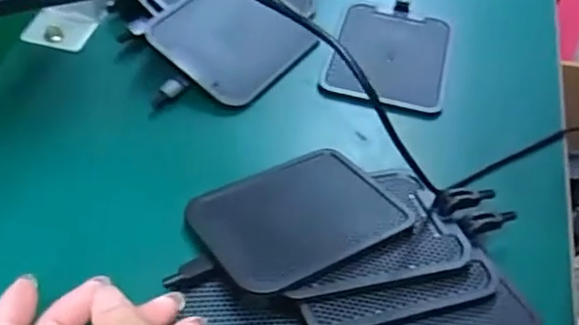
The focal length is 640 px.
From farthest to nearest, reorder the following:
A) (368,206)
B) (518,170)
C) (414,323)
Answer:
(518,170), (368,206), (414,323)

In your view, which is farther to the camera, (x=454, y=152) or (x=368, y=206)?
(x=454, y=152)

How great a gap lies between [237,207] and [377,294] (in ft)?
0.28

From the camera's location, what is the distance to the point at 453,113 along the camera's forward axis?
39.5 cm

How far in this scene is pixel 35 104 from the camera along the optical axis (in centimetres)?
38.1

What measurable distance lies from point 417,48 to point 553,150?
0.376 feet

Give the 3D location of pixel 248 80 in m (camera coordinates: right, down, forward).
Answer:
(-0.025, -0.049, 0.397)

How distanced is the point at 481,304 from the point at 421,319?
0.03 m

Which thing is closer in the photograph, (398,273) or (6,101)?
(398,273)

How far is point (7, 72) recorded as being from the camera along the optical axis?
1.285 ft

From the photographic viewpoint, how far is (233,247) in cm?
30.3

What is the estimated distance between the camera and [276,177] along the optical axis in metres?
0.34

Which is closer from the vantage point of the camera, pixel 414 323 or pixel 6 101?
pixel 414 323

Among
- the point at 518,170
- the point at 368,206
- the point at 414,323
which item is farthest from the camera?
the point at 518,170

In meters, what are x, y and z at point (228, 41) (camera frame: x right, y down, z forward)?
(-0.038, -0.076, 0.411)

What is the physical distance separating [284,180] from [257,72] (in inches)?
3.55

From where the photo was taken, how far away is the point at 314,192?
1.111ft

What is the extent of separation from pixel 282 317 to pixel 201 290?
0.135 feet

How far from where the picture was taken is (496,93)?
0.41 meters

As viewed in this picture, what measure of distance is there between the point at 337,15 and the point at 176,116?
145mm

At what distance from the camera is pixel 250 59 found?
40.8cm

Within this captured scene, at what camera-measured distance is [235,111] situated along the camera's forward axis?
0.39 meters

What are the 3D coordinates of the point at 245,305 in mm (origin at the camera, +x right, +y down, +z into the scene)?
(-21, 69, 299)
